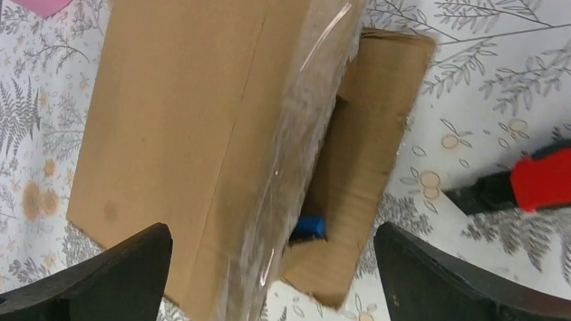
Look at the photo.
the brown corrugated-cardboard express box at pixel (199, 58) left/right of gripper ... Left
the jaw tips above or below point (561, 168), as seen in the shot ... Below
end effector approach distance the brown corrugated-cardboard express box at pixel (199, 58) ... 8.7 centimetres
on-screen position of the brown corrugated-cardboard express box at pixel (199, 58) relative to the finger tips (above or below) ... Above
